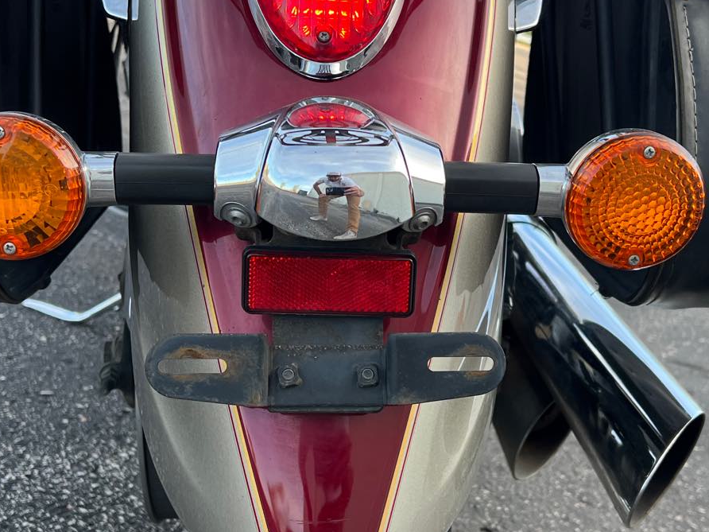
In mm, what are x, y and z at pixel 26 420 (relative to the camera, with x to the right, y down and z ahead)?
(-758, 358, 2419)

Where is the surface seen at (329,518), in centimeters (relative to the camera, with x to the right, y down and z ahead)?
(-3, 30, 121)

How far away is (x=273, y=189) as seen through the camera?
1035 millimetres

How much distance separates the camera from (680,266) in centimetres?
150

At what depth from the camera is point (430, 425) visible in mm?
1270

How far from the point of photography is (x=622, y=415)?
1.57 meters

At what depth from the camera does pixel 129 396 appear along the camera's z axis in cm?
177

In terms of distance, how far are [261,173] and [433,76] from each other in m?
0.37

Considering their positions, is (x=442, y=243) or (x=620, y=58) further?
(x=620, y=58)

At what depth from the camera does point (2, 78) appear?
1.52 metres

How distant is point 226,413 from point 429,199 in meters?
0.37

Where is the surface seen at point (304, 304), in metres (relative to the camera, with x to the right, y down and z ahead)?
(-0.06, 0.04, 1.19)

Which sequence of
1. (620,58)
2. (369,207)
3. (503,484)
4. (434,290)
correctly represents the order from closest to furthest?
(369,207) → (434,290) → (620,58) → (503,484)

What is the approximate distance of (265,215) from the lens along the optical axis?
104 cm

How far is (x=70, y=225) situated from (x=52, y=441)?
1403mm

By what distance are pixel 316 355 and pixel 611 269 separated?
608 millimetres

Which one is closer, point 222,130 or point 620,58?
point 222,130

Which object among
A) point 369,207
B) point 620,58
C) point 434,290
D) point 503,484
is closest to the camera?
point 369,207

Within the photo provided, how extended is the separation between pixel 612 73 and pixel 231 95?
65 centimetres

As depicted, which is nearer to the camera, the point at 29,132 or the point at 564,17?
the point at 29,132

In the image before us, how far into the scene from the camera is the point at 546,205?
1.11 metres

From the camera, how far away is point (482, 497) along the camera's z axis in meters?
2.47

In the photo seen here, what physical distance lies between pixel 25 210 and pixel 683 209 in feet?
2.28
